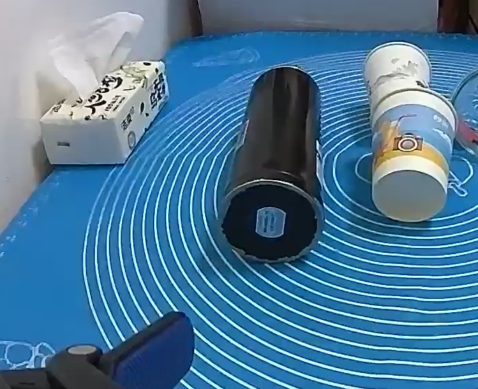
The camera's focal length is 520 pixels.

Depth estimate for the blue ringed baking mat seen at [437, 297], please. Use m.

Looks like 0.303 meters.

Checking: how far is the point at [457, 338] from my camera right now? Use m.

Roughly 0.275 meters.

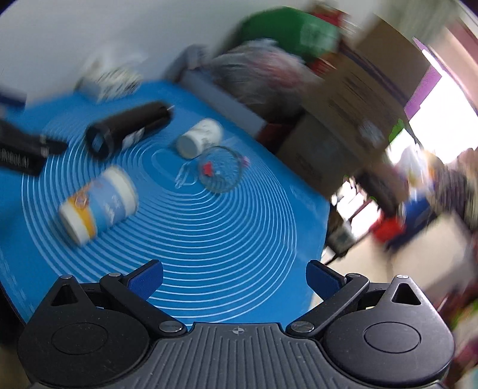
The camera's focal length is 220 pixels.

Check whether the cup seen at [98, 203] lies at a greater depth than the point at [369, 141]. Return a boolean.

False

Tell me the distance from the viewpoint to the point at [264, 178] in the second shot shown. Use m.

It's roughly 0.545 meters from the lens.

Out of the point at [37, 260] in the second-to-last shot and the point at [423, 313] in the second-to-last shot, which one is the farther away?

The point at [37, 260] in the second-to-last shot is further.

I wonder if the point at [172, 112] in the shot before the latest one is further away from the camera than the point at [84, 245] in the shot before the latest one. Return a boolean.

True

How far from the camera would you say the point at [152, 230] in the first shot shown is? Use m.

The camera is 0.409 meters from the point at [152, 230] in the first shot shown.

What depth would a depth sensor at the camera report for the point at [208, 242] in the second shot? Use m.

About 0.331 meters from the camera.

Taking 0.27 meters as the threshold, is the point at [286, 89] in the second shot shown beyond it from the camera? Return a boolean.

True

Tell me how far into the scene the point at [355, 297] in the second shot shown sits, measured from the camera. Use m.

About 0.072 meters.

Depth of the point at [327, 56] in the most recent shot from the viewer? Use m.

I'd estimate 0.845 meters.

